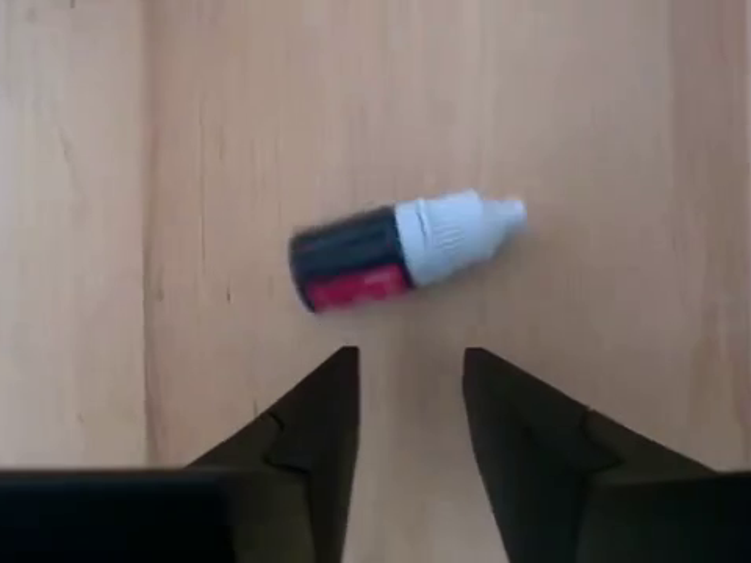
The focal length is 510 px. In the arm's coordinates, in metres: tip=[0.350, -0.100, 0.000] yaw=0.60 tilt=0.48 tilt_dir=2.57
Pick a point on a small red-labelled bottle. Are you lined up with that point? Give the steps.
Small red-labelled bottle: pixel (387, 251)
Where the gripper would land: (419, 371)
Offset right in the picture ≈ -0.004 m
Offset up in the picture ≈ 0.026 m
Picture right, in the arm's axes = (cos(yaw), sin(yaw)) = (cos(0.60), sin(0.60)) = (0.825, 0.565)
Picture up, in the arm's axes = (-sin(yaw), cos(yaw)) = (-0.565, 0.825)
Move = offset right × picture right + offset up × picture up = -0.004 × (0.825, 0.565) + 0.026 × (-0.565, 0.825) = (-0.018, 0.019) m
New position = tip + move = (0.350, -0.100) + (-0.018, 0.019) = (0.332, -0.081) m
Length of the move = √((-0.018)² + 0.019²) = 0.026 m
Lined up (within 0.02 m)? 0.026 ≥ 0.02, so no
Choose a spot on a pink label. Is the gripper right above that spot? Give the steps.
Pink label: pixel (376, 283)
Where the gripper would land: (419, 371)
Offset right in the picture ≈ -0.006 m
Offset up in the picture ≈ 0.019 m
Picture right, in the arm's axes = (cos(yaw), sin(yaw)) = (cos(0.60), sin(0.60)) = (0.825, 0.565)
Picture up, in the arm's axes = (-sin(yaw), cos(yaw)) = (-0.565, 0.825)
Move = offset right × picture right + offset up × picture up = -0.006 × (0.825, 0.565) + 0.019 × (-0.565, 0.825) = (-0.016, 0.012) m
New position = tip + move = (0.350, -0.100) + (-0.016, 0.012) = (0.334, -0.088) m
Length of the move = √((-0.016)² + 0.012²) = 0.02000 m
Lined up (within 0.02 m)? 0.02000 ≥ 0.02, so no
